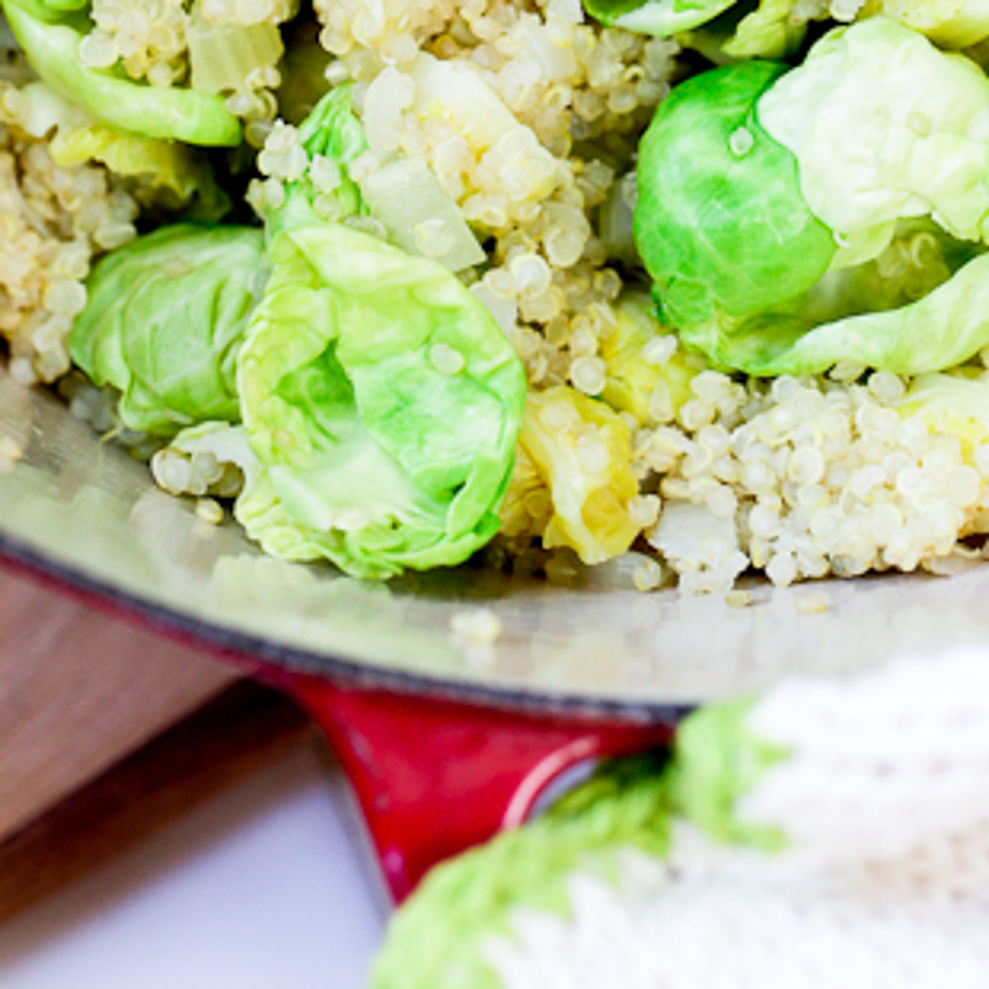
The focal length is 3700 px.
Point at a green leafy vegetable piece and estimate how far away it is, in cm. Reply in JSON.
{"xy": [378, 403], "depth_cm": 37.6}
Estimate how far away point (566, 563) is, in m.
0.39
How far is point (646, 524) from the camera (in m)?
0.39
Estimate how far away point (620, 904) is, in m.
0.33
